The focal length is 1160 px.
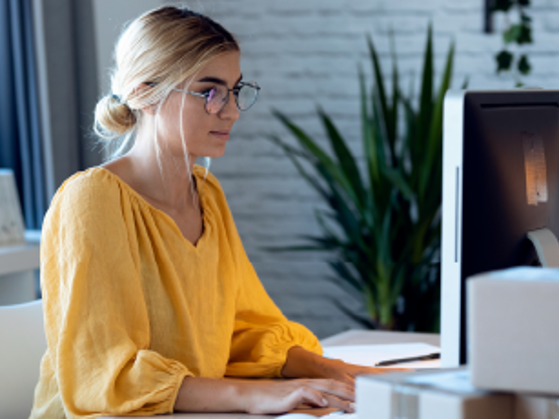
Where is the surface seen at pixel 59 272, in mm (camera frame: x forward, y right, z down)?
(1556, -290, 83)

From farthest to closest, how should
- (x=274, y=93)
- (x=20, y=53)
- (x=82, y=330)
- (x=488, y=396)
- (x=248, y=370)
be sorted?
(x=274, y=93) → (x=20, y=53) → (x=248, y=370) → (x=82, y=330) → (x=488, y=396)

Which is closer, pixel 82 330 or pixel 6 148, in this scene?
pixel 82 330

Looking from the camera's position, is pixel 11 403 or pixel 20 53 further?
pixel 20 53

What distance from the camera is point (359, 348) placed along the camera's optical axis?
1968 millimetres

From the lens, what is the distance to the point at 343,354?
1.91 m

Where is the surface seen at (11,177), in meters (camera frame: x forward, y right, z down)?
(2.95, -0.67, -0.08)

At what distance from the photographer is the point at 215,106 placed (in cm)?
165

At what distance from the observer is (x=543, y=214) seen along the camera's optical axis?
4.51 ft

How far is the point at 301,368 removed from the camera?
1748 mm

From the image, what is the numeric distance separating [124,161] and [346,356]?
0.50 meters

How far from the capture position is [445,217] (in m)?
1.26

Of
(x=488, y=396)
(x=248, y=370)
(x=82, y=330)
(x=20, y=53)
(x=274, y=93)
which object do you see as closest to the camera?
(x=488, y=396)

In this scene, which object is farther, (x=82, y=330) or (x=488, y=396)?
(x=82, y=330)

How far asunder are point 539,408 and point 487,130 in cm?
37

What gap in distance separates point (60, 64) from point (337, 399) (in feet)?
7.18

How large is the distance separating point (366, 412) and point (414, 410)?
0.21 ft

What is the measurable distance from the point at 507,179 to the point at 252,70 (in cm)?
264

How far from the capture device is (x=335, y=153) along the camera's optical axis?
3.51 metres

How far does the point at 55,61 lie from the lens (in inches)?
135

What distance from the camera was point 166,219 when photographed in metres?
1.64

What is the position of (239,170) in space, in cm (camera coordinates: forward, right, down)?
(394, -13, -13)

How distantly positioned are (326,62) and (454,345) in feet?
8.59
